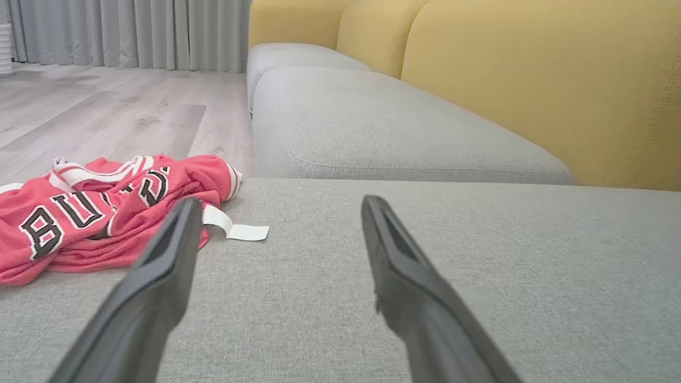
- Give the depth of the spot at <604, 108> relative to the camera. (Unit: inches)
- It's about 31.8 in away.
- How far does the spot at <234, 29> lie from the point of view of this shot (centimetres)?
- About 351.7 cm from the camera.
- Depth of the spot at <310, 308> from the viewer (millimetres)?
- Maybe 273 mm.
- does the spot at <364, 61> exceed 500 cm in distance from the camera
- No.
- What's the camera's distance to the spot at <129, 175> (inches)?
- 14.2 in from the camera.
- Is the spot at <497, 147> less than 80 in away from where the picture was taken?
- Yes.
